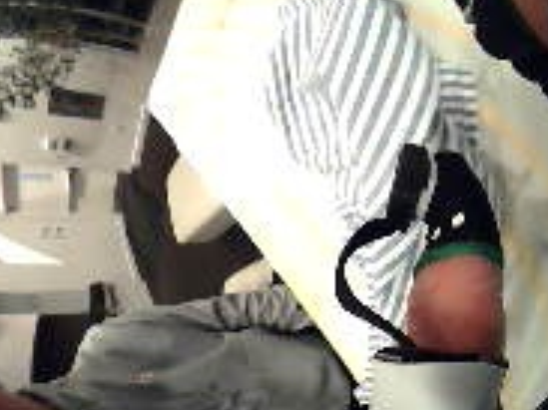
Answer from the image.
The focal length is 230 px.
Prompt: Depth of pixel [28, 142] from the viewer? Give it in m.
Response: 1.66

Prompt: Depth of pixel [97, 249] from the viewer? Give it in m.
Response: 2.48

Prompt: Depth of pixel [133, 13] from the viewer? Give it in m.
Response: 1.91

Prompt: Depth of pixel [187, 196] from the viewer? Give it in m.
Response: 1.11

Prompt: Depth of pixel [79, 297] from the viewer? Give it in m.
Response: 1.96

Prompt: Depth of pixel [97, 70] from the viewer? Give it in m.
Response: 1.88

